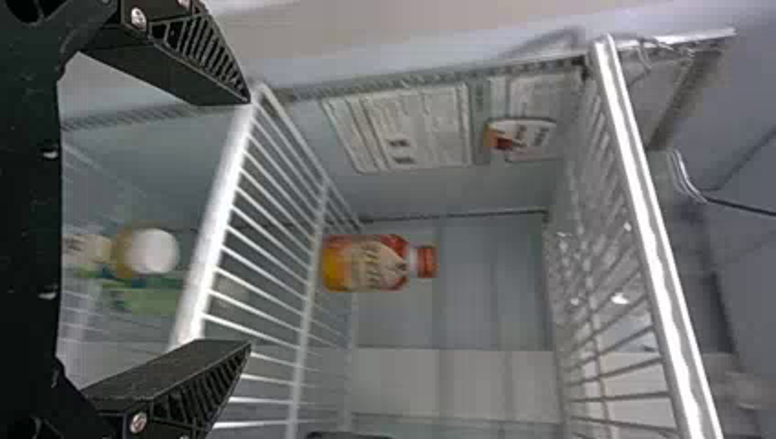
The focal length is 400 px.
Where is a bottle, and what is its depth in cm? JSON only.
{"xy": [370, 262], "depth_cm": 43.7}
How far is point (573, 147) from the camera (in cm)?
39.5
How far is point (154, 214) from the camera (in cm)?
62.1
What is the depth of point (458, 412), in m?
0.501
